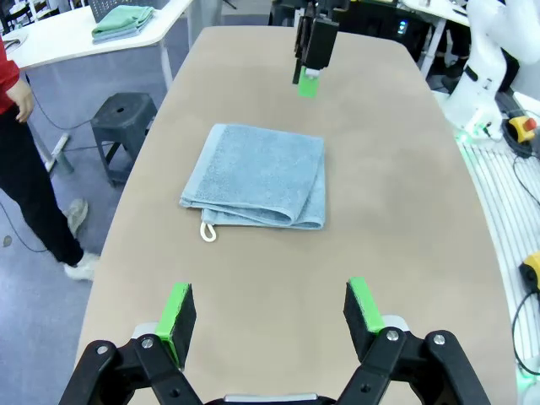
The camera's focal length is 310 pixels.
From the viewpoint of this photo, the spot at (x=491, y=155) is 72.2 cm away.
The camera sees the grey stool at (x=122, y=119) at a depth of 123.6 cm.
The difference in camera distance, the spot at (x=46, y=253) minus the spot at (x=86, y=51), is 54.3 cm.
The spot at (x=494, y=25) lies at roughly 49.5 cm from the camera.
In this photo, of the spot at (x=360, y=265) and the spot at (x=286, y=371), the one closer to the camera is the spot at (x=286, y=371).
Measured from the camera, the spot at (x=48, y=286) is 121.2 cm away.
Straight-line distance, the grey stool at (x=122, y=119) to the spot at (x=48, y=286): 90.5 cm.
